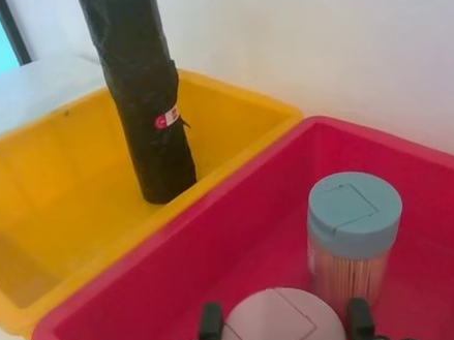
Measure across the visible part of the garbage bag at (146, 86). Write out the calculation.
Real size ≈ 4.8 cm
Edge pixels: (112, 98), (178, 77)
Size in the image = √((178 − 112)² + (98 − 77)²) = 69 px
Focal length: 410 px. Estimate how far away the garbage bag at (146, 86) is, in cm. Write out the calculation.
Depth = focal length × real size / size in the image = 410 × 4.8 / 69 = 28.5 cm
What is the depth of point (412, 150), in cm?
27.3
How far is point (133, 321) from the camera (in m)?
0.23
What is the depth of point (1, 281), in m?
0.29
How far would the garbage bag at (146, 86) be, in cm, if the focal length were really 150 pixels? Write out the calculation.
Depth = focal length × real size / size in the image = 150 × 4.8 / 69 = 10.4 cm
